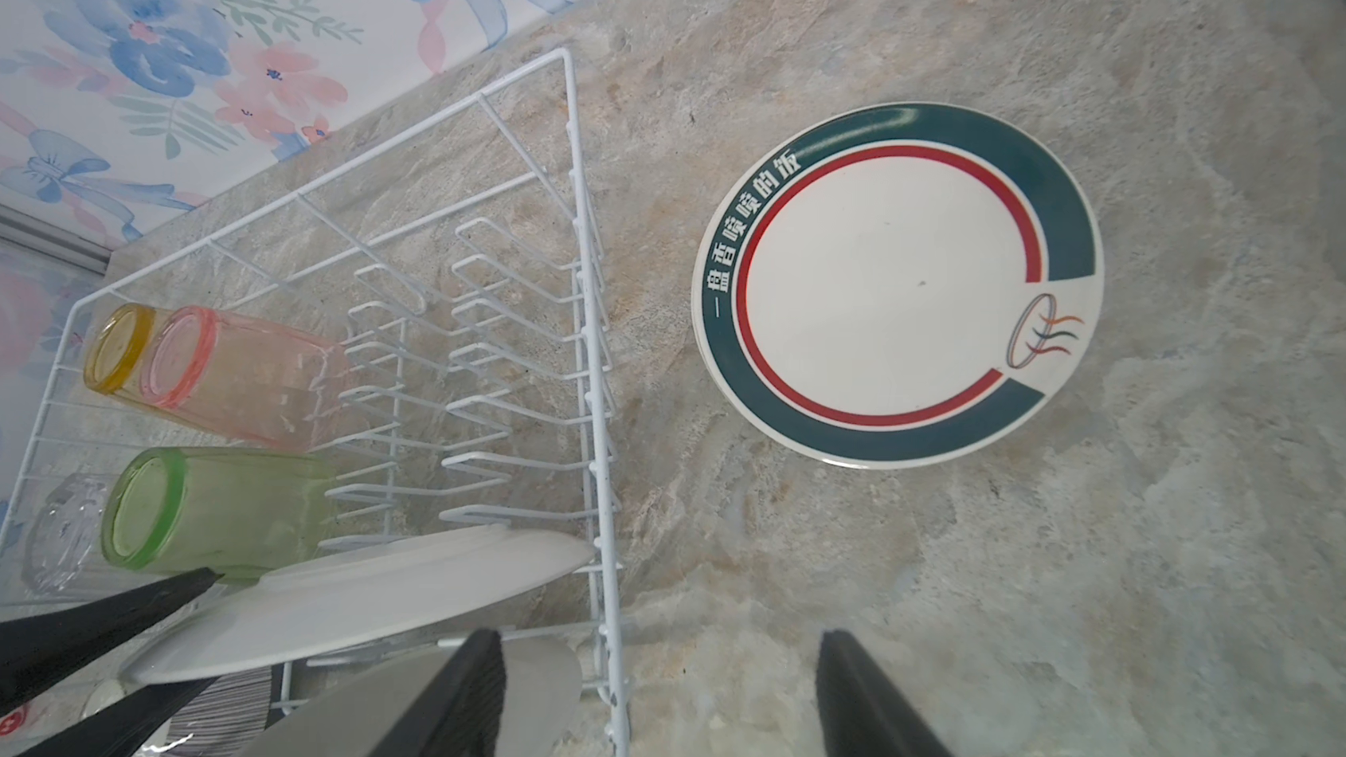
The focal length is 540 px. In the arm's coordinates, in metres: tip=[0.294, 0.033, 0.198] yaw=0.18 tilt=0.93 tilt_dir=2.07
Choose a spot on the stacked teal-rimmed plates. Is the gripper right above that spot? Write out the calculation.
Stacked teal-rimmed plates: at (887, 291)
Spot straight below the gripper: (807, 615)
Offset right in the image: about 0.058 m
Offset up in the image: about 0.142 m
Image right, in the arm's axes = (cos(yaw), sin(yaw)) = (cos(0.18), sin(0.18)) = (0.984, 0.179)
Image up, in the arm's axes = (-sin(yaw), cos(yaw)) = (-0.179, 0.984)
Move = offset right * image right + offset up * image up = 0.058 * (0.984, 0.179) + 0.142 * (-0.179, 0.984) = (0.032, 0.150) m
Goal = tip + move = (0.294, 0.033) + (0.032, 0.150) = (0.326, 0.183) m
Distance to move = sqrt(0.032^2 + 0.150^2) = 0.153 m
Lined up (within 0.02 m)? 0.153 >= 0.02, so no
